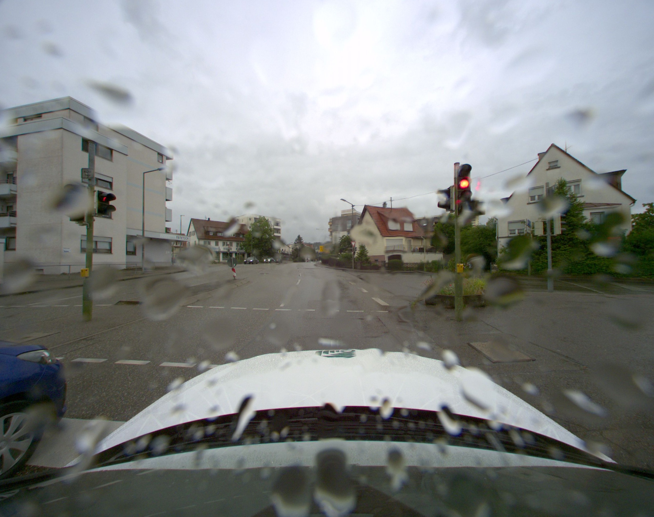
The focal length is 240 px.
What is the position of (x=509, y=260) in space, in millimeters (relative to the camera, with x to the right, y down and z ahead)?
(14854, 246, 20422)

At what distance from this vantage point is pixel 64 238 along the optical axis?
2011 cm

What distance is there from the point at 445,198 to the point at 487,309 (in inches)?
121

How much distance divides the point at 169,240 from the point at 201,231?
42.7 m

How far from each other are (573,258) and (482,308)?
57.5 feet

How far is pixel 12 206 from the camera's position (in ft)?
72.3

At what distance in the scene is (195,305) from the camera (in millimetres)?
7770

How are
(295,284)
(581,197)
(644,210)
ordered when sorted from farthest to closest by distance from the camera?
(644,210)
(581,197)
(295,284)

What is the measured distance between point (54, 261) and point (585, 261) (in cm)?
4086

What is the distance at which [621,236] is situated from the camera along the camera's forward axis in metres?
16.8

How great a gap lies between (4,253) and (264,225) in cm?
6116

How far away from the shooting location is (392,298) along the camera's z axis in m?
9.15

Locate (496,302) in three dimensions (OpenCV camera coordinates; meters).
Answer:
(4.79, 1.31, 7.11)

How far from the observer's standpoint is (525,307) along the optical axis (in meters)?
6.43

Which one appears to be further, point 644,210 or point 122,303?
point 644,210

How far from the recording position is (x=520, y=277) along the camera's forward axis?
18.9 meters

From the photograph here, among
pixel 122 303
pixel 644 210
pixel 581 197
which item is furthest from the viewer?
pixel 644 210

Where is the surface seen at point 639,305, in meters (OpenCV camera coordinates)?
(7.96, 1.24, 6.33)

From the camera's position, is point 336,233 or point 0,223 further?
point 336,233

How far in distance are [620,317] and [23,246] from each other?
118ft

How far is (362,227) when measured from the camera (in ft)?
123

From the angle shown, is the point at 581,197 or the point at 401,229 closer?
the point at 581,197

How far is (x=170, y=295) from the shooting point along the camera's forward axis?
341 inches
